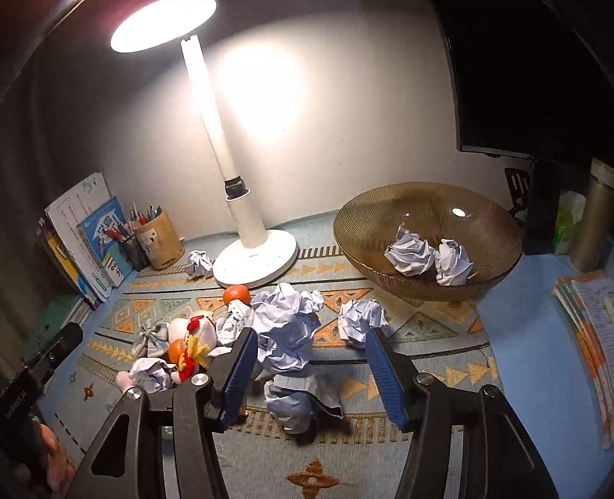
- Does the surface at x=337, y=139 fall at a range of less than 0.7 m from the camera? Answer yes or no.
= Yes
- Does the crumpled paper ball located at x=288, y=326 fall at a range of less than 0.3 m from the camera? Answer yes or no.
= Yes
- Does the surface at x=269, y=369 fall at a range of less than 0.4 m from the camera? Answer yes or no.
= Yes
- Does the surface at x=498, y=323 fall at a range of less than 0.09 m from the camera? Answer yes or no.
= No
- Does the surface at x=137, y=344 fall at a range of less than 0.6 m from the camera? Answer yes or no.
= Yes
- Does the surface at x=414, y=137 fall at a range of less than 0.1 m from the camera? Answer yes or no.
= No
